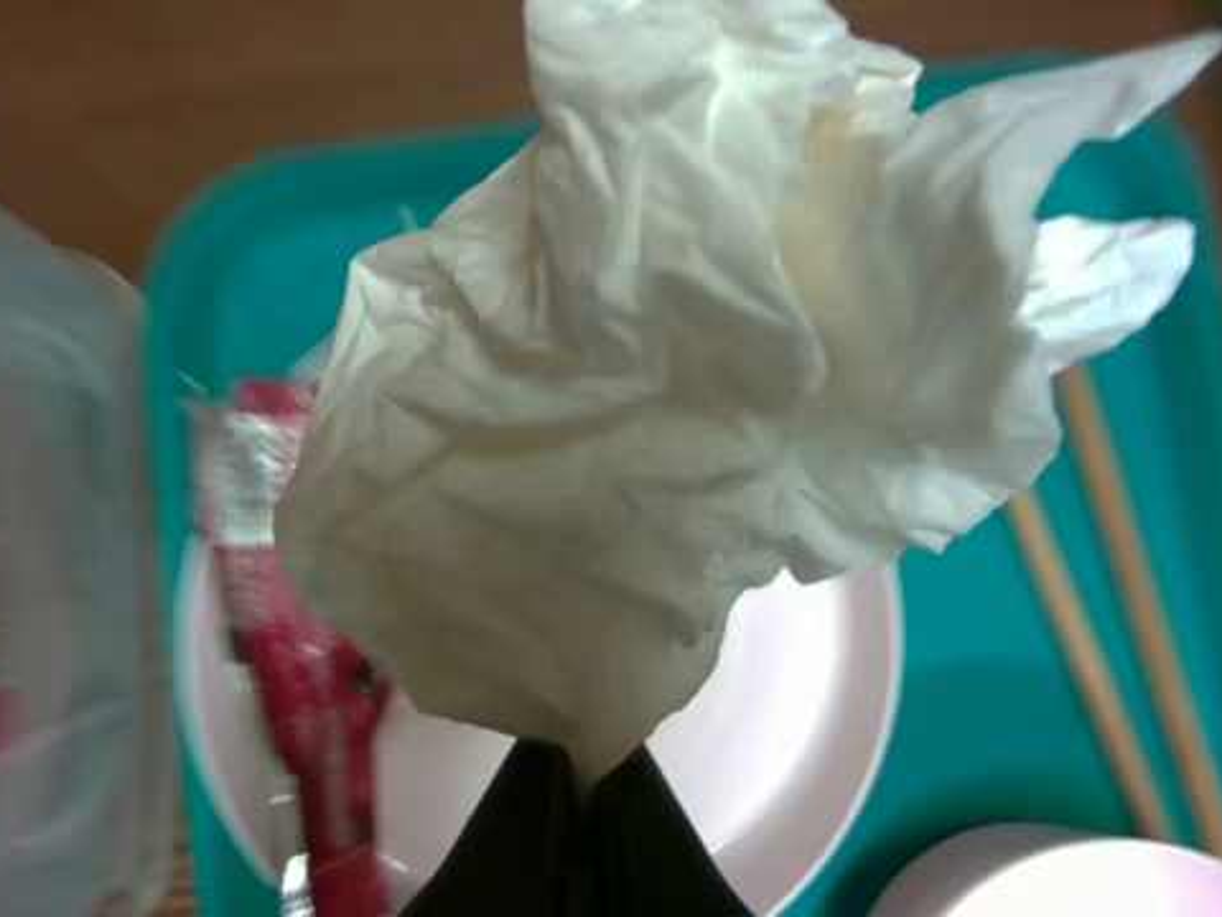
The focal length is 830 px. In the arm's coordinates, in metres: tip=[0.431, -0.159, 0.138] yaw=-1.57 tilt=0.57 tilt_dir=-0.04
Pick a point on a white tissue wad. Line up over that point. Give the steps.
White tissue wad: at (686, 385)
Going straight down, the gripper lands at: (565, 634)
Error right in the picture ≈ 0.014 m
Error up in the picture ≈ 0.045 m
Picture right, in the arm's axes = (cos(yaw), sin(yaw)) = (cos(-1.57), sin(-1.57)) = (0.001, -1.000)
Picture up, in the arm's axes = (-sin(yaw), cos(yaw)) = (1.000, 0.001)
Move = error right × picture right + error up × picture up = 0.014 × (0.001, -1.000) + 0.045 × (1.000, 0.001) = (0.045, -0.014) m
New position = tip + move = (0.431, -0.159) + (0.045, -0.014) = (0.476, -0.173) m
Length of the move = √(0.045² + (-0.014)²) = 0.047 m
Lined up already (within 0.02 m)? 0.047 ≥ 0.02, so no
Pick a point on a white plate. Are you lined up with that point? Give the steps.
White plate: at (770, 750)
Going straight down, the gripper lands at: (565, 634)
Error right in the picture ≈ 0.057 m
Error up in the picture ≈ -0.030 m
Picture right, in the arm's axes = (cos(yaw), sin(yaw)) = (cos(-1.57), sin(-1.57)) = (0.001, -1.000)
Picture up, in the arm's axes = (-sin(yaw), cos(yaw)) = (1.000, 0.001)
Move = error right × picture right + error up × picture up = 0.057 × (0.001, -1.000) + (-0.030) × (1.000, 0.001) = (-0.030, -0.057) m
New position = tip + move = (0.431, -0.159) + (-0.030, -0.057) = (0.401, -0.216) m
Length of the move = √((-0.030)² + (-0.057)²) = 0.064 m
Lined up (within 0.02 m)? 0.064 ≥ 0.02, so no
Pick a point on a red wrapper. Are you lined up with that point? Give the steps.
Red wrapper: at (322, 689)
Going straight down, the gripper lands at: (565, 634)
Error right in the picture ≈ -0.061 m
Error up in the picture ≈ -0.011 m
Picture right, in the arm's axes = (cos(yaw), sin(yaw)) = (cos(-1.57), sin(-1.57)) = (0.001, -1.000)
Picture up, in the arm's axes = (-sin(yaw), cos(yaw)) = (1.000, 0.001)
Move = error right × picture right + error up × picture up = -0.061 × (0.001, -1.000) + (-0.011) × (1.000, 0.001) = (-0.011, 0.061) m
New position = tip + move = (0.431, -0.159) + (-0.011, 0.061) = (0.420, -0.098) m
Length of the move = √((-0.011)² + 0.061²) = 0.062 m
Lined up (within 0.02 m)? 0.062 ≥ 0.02, so no
